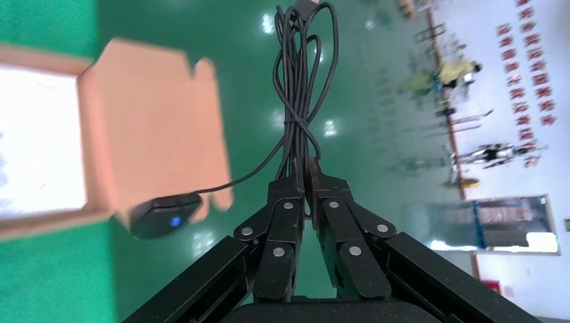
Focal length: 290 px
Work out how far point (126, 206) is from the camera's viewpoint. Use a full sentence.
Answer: The distance between the lens and point (126, 206) is 47.9 centimeters.
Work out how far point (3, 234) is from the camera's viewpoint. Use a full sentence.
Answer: The distance between the lens and point (3, 234) is 38.0 centimeters.
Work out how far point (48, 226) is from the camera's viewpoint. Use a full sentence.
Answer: The distance between the lens and point (48, 226) is 41.9 centimeters.
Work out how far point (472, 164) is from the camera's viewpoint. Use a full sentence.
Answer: The distance between the lens and point (472, 164) is 439.6 centimeters.
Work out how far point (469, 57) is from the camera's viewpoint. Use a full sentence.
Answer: The distance between the lens and point (469, 57) is 439.3 centimeters.
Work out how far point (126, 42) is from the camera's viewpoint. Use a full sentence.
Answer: The distance between the lens and point (126, 42) is 55.7 centimeters.
